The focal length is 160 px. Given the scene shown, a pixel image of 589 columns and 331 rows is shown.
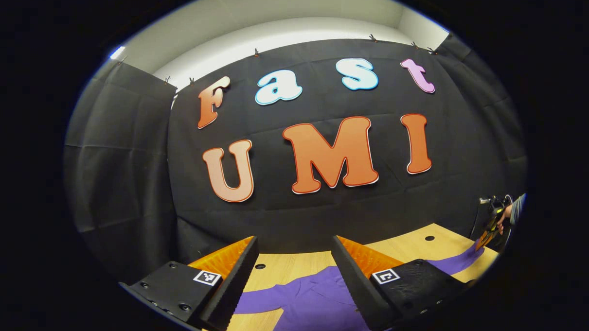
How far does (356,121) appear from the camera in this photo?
1.984 feet

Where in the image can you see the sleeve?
(457, 262)

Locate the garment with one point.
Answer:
[314,304]

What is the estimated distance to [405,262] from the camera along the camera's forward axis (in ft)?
1.298

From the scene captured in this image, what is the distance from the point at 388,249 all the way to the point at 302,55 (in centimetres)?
124.0

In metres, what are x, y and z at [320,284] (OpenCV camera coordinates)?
(0.099, 0.508, 0.414)

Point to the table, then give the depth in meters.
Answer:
(406, 243), 0.534 meters

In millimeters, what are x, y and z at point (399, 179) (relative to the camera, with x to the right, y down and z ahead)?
(462, 66, 573)

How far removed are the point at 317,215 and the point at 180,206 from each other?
85.5cm

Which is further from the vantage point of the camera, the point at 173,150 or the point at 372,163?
the point at 173,150

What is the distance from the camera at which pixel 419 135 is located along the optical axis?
54.5 centimetres

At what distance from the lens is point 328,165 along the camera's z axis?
24.71 inches

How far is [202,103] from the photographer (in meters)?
0.779

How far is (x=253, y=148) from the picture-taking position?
0.695 m

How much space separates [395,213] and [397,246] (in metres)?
0.199

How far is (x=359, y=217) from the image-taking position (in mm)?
628

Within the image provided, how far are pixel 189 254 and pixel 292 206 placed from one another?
83.5 centimetres

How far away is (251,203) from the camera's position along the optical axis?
2.305ft

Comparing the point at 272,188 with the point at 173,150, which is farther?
the point at 173,150
